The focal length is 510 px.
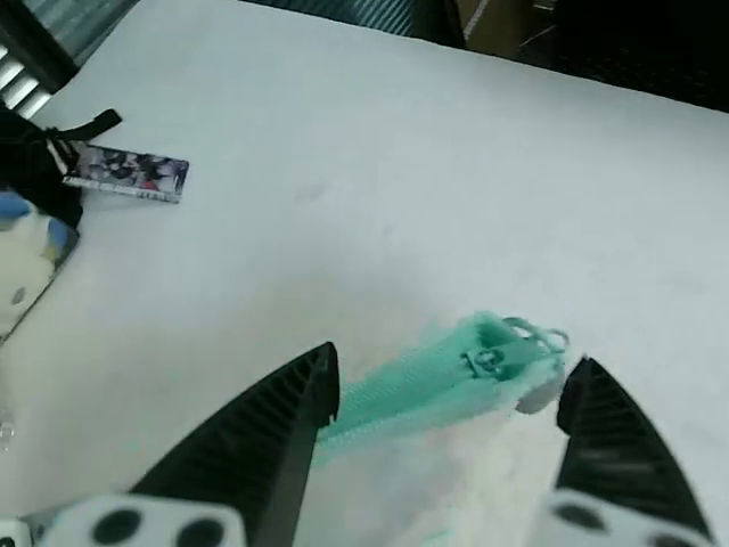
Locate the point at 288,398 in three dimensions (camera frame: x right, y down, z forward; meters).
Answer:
(-0.019, 0.027, 0.113)

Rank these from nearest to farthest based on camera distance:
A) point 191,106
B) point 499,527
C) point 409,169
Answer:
point 499,527 < point 409,169 < point 191,106

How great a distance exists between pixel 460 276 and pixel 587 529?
0.32 metres

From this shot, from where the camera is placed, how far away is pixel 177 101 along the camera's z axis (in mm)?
544

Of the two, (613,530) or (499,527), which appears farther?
(499,527)

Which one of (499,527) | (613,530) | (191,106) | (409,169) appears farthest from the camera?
(191,106)

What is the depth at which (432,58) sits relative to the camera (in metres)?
0.49

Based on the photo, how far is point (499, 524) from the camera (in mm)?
308

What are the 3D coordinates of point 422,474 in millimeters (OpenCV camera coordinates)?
(30, 128, 329)

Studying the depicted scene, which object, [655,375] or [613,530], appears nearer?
[613,530]

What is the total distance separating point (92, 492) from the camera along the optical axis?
37.0cm

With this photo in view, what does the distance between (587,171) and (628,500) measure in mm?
366

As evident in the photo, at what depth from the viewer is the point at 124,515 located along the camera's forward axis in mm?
75

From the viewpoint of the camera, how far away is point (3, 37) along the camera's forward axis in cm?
52.1

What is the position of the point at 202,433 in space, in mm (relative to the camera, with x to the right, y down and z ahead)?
(-34, 31, 100)

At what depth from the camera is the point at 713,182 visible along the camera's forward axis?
37.7 cm

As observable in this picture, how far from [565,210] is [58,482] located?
0.43m

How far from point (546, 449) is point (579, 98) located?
0.29m

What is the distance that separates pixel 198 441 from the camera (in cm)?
9.7

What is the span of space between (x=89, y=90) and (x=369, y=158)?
35.9 cm

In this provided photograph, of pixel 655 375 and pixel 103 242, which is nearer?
pixel 655 375

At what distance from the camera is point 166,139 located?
0.52 meters

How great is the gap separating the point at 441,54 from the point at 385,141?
11.1cm
